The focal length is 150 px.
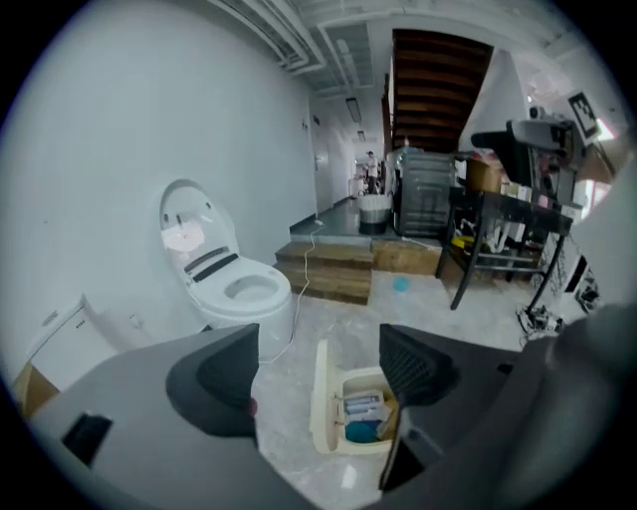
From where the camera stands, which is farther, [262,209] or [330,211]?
[330,211]

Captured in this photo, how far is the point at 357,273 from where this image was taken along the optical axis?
1.28 meters

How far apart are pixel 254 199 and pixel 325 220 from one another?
4.108 feet

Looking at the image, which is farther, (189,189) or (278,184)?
(278,184)

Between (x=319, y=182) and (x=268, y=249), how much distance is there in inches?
67.80

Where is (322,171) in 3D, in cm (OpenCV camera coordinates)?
(3.9, -155.8, 262.1)

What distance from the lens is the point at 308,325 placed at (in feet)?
3.14

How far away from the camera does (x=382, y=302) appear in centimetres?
106.9

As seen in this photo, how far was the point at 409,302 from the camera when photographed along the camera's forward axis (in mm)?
1027

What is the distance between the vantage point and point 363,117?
2948 mm

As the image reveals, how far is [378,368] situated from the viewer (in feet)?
1.11

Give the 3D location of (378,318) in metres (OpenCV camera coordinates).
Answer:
(0.394, 0.435, 0.944)

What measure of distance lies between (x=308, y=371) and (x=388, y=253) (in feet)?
3.80

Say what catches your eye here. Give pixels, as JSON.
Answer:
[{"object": "bin", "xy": [363, 421]}]

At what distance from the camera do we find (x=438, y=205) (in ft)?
3.85

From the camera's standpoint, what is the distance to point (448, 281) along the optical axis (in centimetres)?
114.9

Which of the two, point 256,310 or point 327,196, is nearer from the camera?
point 256,310

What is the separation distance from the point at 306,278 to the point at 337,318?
454 mm
